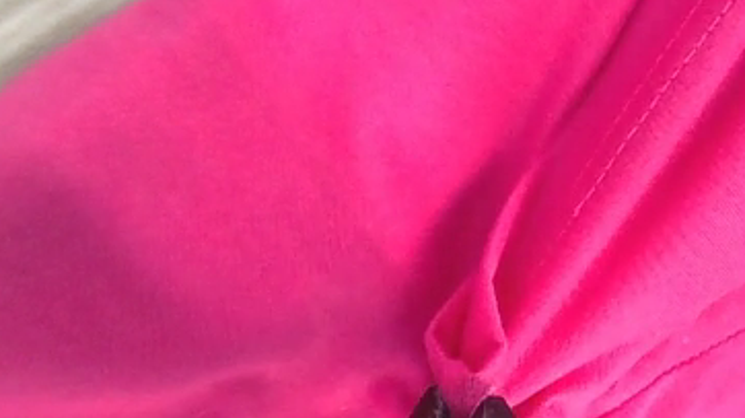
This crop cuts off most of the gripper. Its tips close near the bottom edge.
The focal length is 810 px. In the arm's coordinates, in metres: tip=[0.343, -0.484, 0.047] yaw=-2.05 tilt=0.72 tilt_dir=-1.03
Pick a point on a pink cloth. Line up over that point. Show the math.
Pink cloth: pixel (678, 132)
Spot straight below the gripper: (431, 382)
Gap right in the image ≈ 0.052 m
Gap up in the image ≈ 0.049 m
Image right, in the arm's axes = (cos(yaw), sin(yaw)) = (cos(-2.05), sin(-2.05)) = (-0.461, -0.887)
Image up, in the arm's axes = (-sin(yaw), cos(yaw)) = (0.887, -0.461)
Move = gap right × image right + gap up × image up = 0.052 × (-0.461, -0.887) + 0.049 × (0.887, -0.461) = (0.019, -0.069) m
Target = tip + move = (0.343, -0.484) + (0.019, -0.069) = (0.362, -0.553) m
Length of the move = √(0.019² + (-0.069)²) = 0.072 m
Lined up before the move (within 0.02 m)? 0.072 ≥ 0.02, so no
